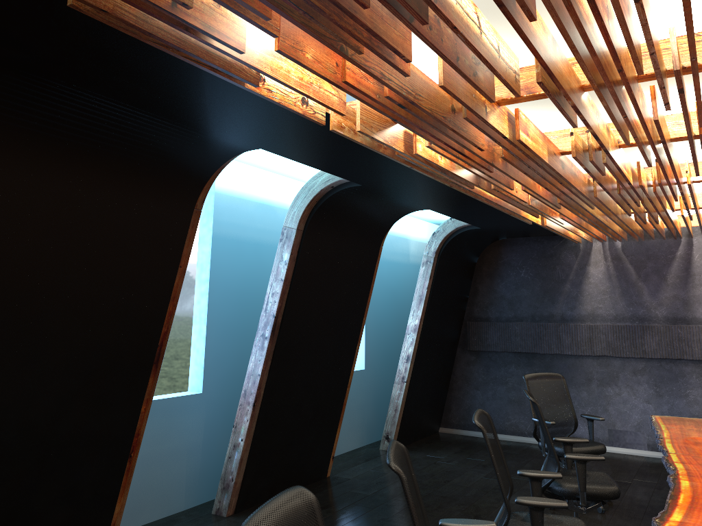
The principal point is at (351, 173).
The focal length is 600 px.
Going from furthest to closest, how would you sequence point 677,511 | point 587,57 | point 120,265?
point 120,265
point 677,511
point 587,57

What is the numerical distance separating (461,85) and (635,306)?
22.8 ft

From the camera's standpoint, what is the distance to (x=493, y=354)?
9.49m

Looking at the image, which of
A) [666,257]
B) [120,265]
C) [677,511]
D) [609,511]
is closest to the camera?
[677,511]

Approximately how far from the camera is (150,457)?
550 cm

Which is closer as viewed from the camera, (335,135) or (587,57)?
(587,57)

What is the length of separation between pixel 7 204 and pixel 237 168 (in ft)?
11.6

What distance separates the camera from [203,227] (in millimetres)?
6569

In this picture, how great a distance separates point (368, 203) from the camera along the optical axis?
249 inches

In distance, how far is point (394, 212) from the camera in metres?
6.86

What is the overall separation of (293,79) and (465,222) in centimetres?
596

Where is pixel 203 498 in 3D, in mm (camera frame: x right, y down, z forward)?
(-1469, 3244, 5977)

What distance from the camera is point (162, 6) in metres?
2.13

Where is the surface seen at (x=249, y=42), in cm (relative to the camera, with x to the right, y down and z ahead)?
(-44, -57, 263)

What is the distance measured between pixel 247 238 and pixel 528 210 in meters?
3.15

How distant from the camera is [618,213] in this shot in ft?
21.5

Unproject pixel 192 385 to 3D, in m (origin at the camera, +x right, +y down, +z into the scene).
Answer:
(-1.64, 2.20, 6.21)

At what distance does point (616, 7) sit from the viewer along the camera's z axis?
6.90 ft

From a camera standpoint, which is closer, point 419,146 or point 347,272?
point 419,146

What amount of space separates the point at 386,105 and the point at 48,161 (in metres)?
2.09

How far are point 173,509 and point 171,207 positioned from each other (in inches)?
124

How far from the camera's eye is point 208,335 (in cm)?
627

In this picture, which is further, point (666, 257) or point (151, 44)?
point (666, 257)
